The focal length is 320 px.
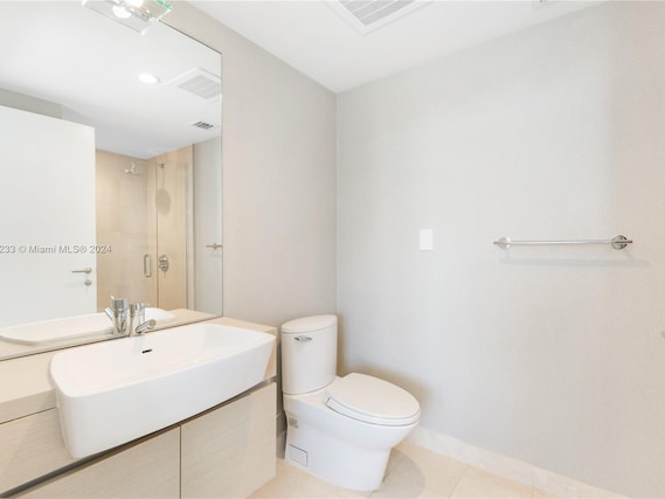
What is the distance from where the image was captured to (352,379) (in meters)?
1.76

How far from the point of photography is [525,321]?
61.1 inches

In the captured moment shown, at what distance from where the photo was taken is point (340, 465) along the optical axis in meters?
1.53

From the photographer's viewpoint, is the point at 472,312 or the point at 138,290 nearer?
the point at 138,290

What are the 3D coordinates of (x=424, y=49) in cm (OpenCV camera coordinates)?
(50, -108, 171)

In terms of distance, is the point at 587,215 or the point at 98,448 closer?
the point at 98,448

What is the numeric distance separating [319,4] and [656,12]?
1.37 m

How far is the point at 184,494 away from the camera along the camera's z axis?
3.32 feet

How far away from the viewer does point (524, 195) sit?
1.55 metres

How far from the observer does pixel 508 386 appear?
1597mm

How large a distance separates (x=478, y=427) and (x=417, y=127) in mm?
1697

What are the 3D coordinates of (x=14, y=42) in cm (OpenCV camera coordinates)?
(-102, -66, 103)

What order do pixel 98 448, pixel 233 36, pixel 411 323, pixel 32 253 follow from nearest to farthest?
1. pixel 98 448
2. pixel 32 253
3. pixel 233 36
4. pixel 411 323

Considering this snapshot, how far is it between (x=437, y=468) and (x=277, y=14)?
2.39m

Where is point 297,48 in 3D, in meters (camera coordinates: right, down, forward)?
(-0.19, -1.08, 1.71)

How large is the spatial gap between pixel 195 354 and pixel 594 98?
6.59 ft

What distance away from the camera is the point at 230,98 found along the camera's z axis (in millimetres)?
1555

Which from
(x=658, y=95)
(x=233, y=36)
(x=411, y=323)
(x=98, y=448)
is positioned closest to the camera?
(x=98, y=448)

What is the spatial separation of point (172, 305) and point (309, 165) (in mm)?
1132

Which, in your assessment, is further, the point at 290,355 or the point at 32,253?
the point at 290,355

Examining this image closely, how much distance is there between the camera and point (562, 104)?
1455mm

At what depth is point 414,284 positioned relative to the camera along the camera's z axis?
189 cm

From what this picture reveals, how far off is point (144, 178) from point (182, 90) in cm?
45
